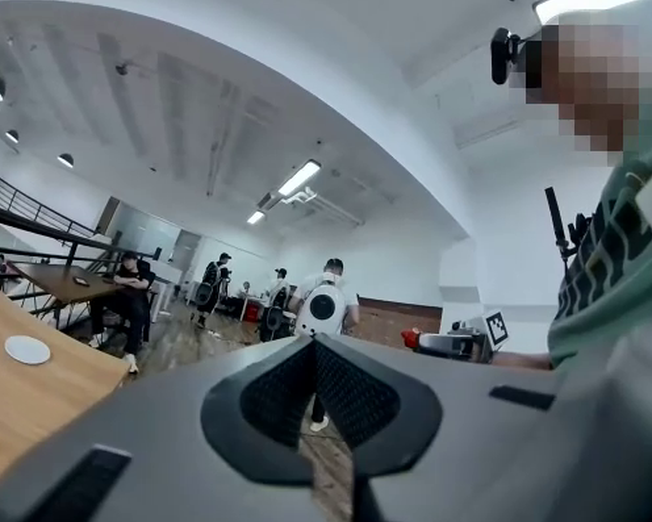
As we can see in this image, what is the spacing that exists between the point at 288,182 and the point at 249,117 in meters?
1.19

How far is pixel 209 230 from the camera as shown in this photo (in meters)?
5.48

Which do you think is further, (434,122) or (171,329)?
(171,329)

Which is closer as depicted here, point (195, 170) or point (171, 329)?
point (171, 329)

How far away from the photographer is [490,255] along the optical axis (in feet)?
5.72

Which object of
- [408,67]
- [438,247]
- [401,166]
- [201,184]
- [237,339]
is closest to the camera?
[401,166]

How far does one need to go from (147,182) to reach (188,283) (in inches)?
135.66

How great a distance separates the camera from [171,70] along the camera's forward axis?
1.59 meters

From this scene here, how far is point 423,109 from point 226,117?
276.9 centimetres

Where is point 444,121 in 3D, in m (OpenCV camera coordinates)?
(1.394, -1.524, 1.754)

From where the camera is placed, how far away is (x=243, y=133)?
107.04 inches

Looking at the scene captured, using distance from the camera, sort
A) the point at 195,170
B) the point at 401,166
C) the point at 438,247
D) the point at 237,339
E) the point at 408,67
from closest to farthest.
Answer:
the point at 401,166 < the point at 408,67 < the point at 438,247 < the point at 237,339 < the point at 195,170

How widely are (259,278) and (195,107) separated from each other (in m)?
4.84

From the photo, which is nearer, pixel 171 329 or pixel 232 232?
pixel 171 329

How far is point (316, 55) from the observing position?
0.82 m

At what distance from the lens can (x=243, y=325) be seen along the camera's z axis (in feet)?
16.74

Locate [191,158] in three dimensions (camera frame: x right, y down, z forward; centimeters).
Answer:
(-337.5, -251.4, 389.0)

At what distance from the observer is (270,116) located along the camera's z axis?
2315 mm

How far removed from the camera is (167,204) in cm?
481.9

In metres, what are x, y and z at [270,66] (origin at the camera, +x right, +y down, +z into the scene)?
(-0.249, -0.913, 0.647)

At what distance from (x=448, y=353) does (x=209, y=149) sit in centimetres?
488.1

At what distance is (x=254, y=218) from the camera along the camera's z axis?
5.06m

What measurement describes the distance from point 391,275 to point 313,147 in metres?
2.28
